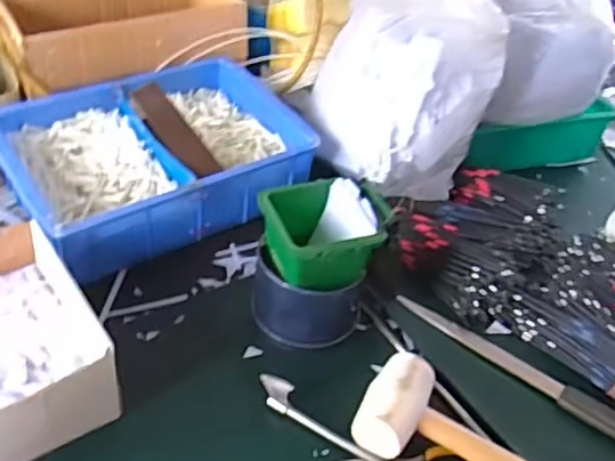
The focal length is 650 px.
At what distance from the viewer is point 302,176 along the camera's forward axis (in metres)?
0.70

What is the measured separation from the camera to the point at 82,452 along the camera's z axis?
469 millimetres

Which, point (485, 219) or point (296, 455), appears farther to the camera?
point (485, 219)

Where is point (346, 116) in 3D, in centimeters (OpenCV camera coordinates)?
(4.1, -12.4, 70.8)

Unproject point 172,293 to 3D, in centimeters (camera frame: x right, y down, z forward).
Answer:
(-13.0, 6.0, 62.3)

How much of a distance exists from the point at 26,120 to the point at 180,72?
7.34 inches

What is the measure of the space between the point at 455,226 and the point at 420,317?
0.11m

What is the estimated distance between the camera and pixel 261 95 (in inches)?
30.14

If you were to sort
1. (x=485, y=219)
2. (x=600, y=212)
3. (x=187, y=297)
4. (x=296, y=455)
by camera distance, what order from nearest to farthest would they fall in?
(x=296, y=455) < (x=187, y=297) < (x=485, y=219) < (x=600, y=212)

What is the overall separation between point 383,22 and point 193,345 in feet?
1.28

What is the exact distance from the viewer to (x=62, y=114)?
2.277 ft

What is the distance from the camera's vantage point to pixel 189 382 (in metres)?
0.53

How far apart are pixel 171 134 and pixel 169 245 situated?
0.370 feet

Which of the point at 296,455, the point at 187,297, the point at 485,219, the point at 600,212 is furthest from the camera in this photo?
the point at 600,212

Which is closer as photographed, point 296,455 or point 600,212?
point 296,455

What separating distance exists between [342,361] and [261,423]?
0.10 meters

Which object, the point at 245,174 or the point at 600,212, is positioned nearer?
the point at 245,174

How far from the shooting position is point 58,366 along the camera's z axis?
0.50 meters

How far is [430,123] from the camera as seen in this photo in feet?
2.22

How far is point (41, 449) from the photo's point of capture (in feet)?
1.48

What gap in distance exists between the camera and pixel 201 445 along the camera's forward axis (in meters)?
0.49

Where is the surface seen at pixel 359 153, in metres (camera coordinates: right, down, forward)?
(0.055, -0.083, 0.699)

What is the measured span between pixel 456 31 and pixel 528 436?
38.6 centimetres
